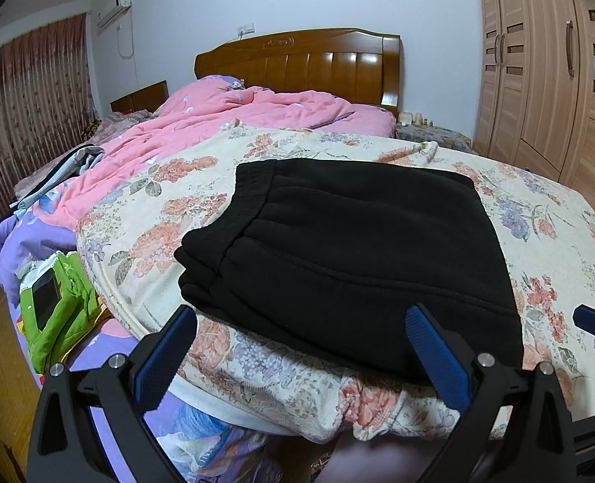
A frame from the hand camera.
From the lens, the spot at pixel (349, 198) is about 24.1 centimeters away.
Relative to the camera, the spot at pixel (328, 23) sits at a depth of 134.6 centimeters.
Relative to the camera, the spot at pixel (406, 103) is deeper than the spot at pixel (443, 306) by 139.3 centimeters.
